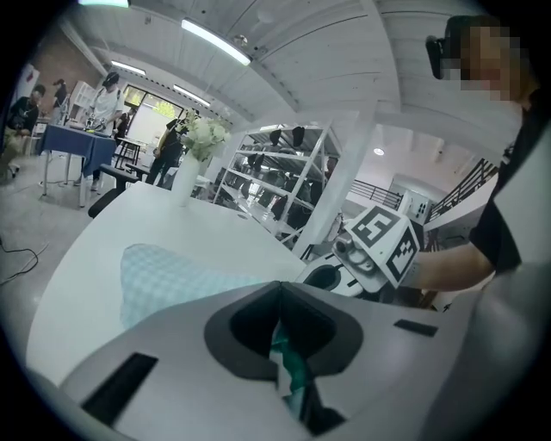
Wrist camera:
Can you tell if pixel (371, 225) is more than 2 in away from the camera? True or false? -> True.
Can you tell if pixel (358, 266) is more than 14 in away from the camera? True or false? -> False.
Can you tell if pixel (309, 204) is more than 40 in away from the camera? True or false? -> True.
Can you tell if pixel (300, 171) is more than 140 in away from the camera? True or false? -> False.
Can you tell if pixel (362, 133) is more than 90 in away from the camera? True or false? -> False.
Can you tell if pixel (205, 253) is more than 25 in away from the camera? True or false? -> False.
